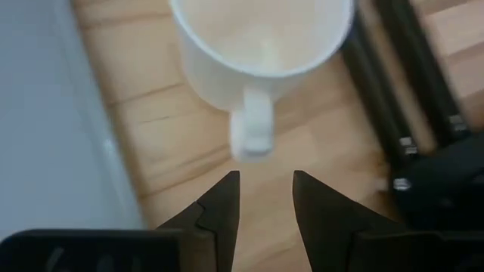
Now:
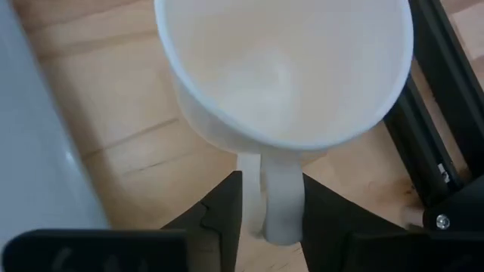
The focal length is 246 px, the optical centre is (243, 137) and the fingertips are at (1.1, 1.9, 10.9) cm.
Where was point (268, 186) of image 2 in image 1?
[246, 111]
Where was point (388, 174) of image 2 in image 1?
[361, 146]
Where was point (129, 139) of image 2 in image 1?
[143, 96]
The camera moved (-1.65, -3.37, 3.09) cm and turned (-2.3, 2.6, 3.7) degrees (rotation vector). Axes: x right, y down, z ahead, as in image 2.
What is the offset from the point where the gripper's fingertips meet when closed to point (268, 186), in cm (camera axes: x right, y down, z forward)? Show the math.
Match in image 1: (246, 111)
Lens distortion: small
Without the rotation = (246, 111) rotated by (2.3, -2.6, -3.7) degrees = (233, 101)
Disparity in y = 101 − 186 = -85 px
Pixels from centre = 101 − 137 = -36 px
Depth = (focal length × move down − pixels from centre × move ahead) / disparity = (246 × (-3.37) − (-36) × 3.09) / (-85) = (-829.02 − (-111.24)) / (-85) = -717.78 / (-85) = 8.4 cm
Right of the camera = (x − centre x) × depth / focal length = (268 − 243) × 8.4 / 246 = 0.9 cm
Down from the camera = (y − centre y) × depth / focal length = (186 − 137) × 8.4 / 246 = 1.7 cm
From the fingertips = (right, down, depth) − fingertips = (0.9, 1.7, 8.4) − (1.1, 1.9, 10.9) = (-0.2, -0.2, -2.5) cm
Between the fingers? maybe
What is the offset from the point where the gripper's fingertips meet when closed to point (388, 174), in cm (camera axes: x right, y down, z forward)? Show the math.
Match in image 1: (361, 146)
Lens distortion: small
Without the rotation = (361, 146) rotated by (2.3, -2.6, -3.7) degrees = (348, 129)
Disparity in y = 129 − 174 = -45 px
Pixels from centre = 129 − 137 = -8 px
Depth = (focal length × move down − pixels from centre × move ahead) / disparity = (246 × (-3.37) − (-8) × 3.09) / (-45) = (-829.02 − (-24.72)) / (-45) = -804.3 / (-45) = 17.9 cm
Right of the camera = (x − centre x) × depth / focal length = (388 − 243) × 17.9 / 246 = 10.6 cm
Down from the camera = (y − centre y) × depth / focal length = (174 − 137) × 17.9 / 246 = 2.7 cm
From the fingertips = (right, down, depth) − fingertips = (10.6, 2.7, 17.9) − (1.1, 1.9, 10.9) = (9.5, 0.8, 7.0) cm
Between the fingers? no
